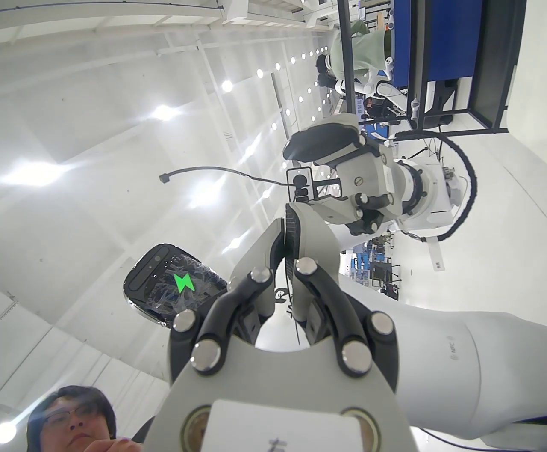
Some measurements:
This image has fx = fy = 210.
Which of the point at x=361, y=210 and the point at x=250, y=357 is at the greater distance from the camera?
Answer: The point at x=361, y=210
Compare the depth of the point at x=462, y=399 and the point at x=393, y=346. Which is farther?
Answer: The point at x=462, y=399
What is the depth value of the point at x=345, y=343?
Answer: 6.2 cm
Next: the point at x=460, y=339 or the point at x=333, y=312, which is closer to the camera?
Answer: The point at x=333, y=312
